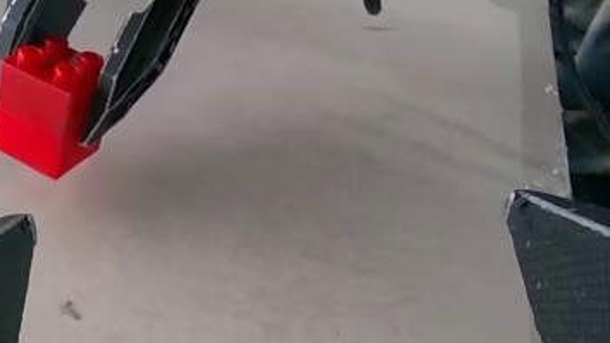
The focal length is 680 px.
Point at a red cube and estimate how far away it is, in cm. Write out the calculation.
Position in the image: (49, 107)
Opposite edges: (41, 174), (53, 40)
Size in pixels = √((53 - 41)² + (174 - 40)²) = 135 px
Physical size ≈ 5.2 cm
Depth = focal length · physical size / size in pixels = 680 · 5.2 / 135 = 26.2 cm
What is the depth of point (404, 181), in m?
0.305
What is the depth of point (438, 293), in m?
0.254
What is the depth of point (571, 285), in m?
0.083
